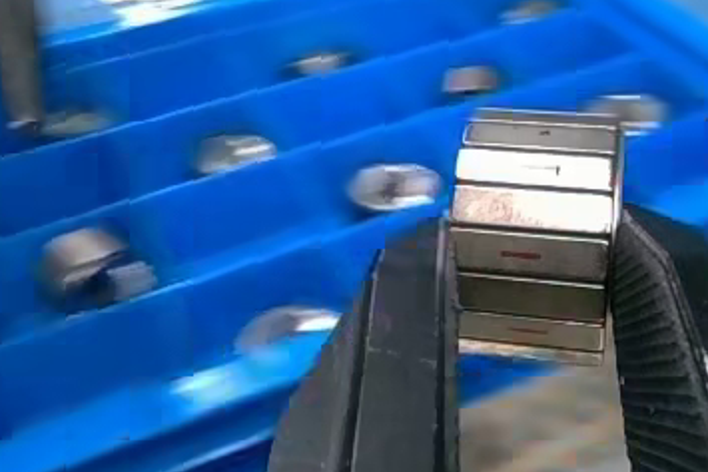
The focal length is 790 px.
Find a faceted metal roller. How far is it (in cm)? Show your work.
Pixel: (535, 212)
Opposite edges: (519, 356), (546, 114)
Apparent size = sqrt((546 - 519)^2 + (356 - 114)^2) = 244 px
Real size ≈ 3.2 cm
Distance from the camera = focal length * real size / apparent size = 790 * 3.2 / 244 = 10.4 cm
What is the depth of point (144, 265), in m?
0.27
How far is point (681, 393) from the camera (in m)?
0.07
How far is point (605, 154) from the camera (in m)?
0.10
